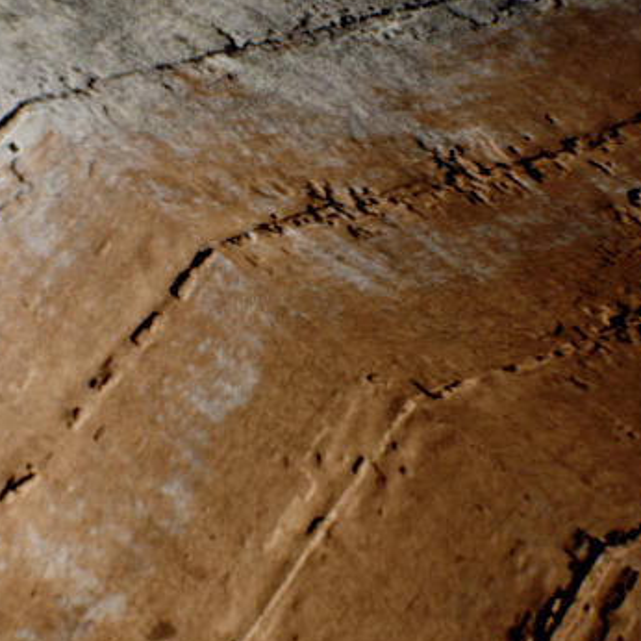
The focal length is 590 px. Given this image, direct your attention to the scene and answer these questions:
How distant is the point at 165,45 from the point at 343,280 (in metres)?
0.43

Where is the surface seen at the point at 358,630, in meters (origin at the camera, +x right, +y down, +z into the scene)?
(0.04, 0.38, 0.77)

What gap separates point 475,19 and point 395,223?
1.17 feet

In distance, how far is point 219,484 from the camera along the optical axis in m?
0.76

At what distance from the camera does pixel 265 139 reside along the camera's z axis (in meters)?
0.83

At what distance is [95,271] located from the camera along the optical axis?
30.1 inches

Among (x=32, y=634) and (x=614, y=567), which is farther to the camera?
(x=614, y=567)

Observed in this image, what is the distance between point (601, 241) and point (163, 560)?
745 millimetres

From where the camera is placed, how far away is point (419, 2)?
0.90 m

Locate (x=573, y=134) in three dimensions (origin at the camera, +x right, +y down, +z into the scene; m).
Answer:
(0.37, -0.28, 0.92)

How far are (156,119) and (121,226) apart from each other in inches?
6.5

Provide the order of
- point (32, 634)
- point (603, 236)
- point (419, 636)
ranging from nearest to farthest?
point (32, 634) → point (419, 636) → point (603, 236)

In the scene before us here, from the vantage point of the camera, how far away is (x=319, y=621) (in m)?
0.77

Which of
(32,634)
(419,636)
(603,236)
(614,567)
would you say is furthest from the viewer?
(603,236)

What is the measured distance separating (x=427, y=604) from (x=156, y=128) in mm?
725

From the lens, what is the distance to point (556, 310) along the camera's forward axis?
2.88 ft

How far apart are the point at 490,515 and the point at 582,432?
173 mm

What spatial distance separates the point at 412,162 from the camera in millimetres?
867

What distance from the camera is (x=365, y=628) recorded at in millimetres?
776

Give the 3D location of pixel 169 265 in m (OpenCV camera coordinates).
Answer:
(-0.21, -0.08, 0.78)

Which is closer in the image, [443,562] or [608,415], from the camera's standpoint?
[443,562]

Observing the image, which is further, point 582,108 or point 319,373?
point 582,108

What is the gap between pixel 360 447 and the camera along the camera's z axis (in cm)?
80
